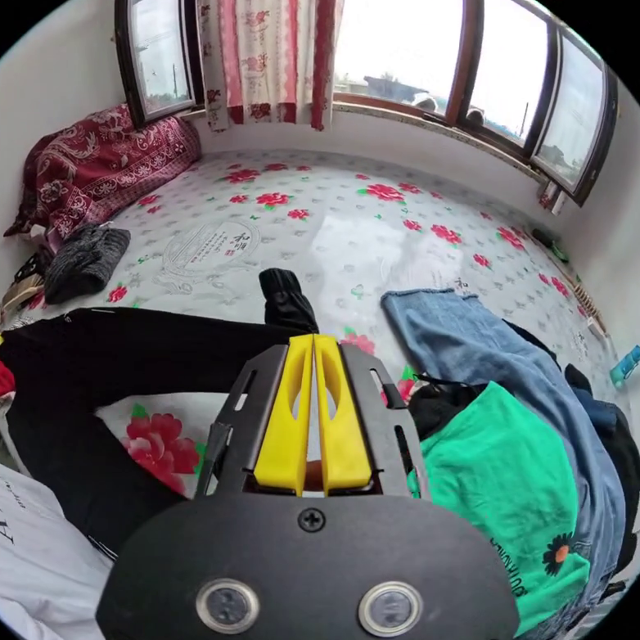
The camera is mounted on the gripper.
3D distance between the surface at (234,200) and the surface at (191,155) (centimeters) = 98.3
3D distance between the surface at (411,167) and the surface at (431,418) (centimeters) = 165.0
3D distance between the surface at (361,526) and the surface at (191,412) (centimeters) = 52.5
distance from camera to the surface at (234,200) (centimeters) = 100.8
further back: the surface at (431,418) or the surface at (191,155) = surface at (191,155)
the surface at (191,412) depth estimate (centimeters) = 43.9
